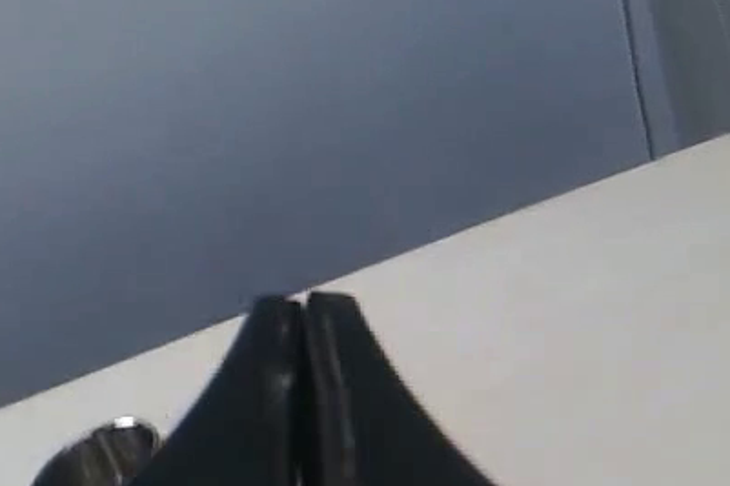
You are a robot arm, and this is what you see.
Estimate how much forward motion is left before the fingertips draw level with the cup near (x=95, y=470). [cm]

27.8

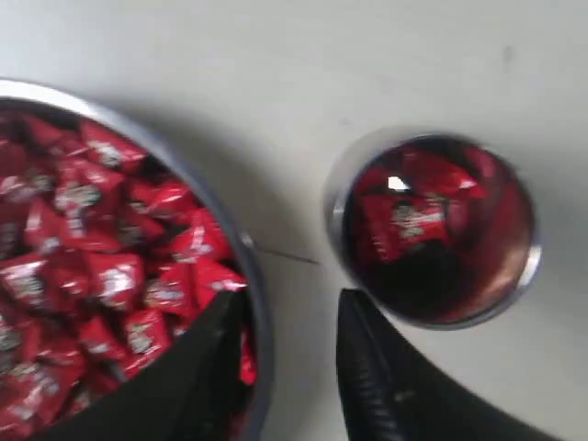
Estimate how much forward motion is left before the fingertips draw level with the cup near (x=522, y=275). [cm]

3.0

